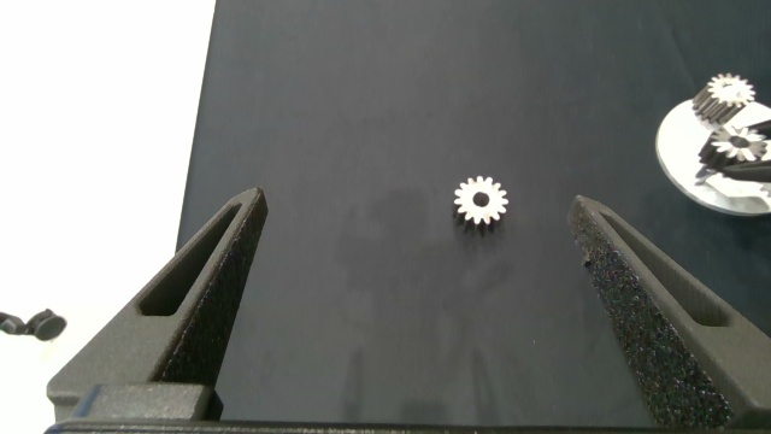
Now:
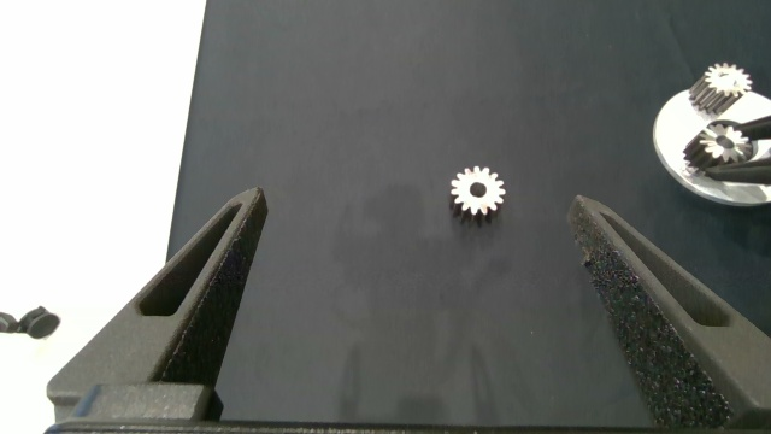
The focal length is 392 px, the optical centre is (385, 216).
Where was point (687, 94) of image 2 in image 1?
[690, 104]
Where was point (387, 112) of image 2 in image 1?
[392, 120]
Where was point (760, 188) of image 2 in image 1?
[763, 199]
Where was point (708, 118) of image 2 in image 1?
[712, 128]
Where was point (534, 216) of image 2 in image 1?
[537, 224]
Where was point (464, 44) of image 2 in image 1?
[468, 53]
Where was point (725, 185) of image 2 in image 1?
[730, 195]
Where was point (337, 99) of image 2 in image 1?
[343, 106]
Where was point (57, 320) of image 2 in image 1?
[63, 322]
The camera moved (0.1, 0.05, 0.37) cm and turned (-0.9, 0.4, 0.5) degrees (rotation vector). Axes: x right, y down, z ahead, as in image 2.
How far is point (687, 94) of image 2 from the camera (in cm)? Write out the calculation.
In image 1: (690, 104)
Lens distortion: small
With the camera's turn undone = (690, 104) rotated by (0.9, -0.4, -0.5) degrees = (686, 95)
Parallax in x = 686 − 687 = -1 px, too small to triangulate
Depth ≈ 43.1 cm
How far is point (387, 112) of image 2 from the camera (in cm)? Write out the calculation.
In image 1: (392, 120)
Lens distortion: small
With the camera's turn undone = (392, 120) rotated by (0.9, -0.4, -0.5) degrees = (388, 113)
Parallax in x = 388 − 387 = 1 px, too small to triangulate
Depth ≈ 45.2 cm
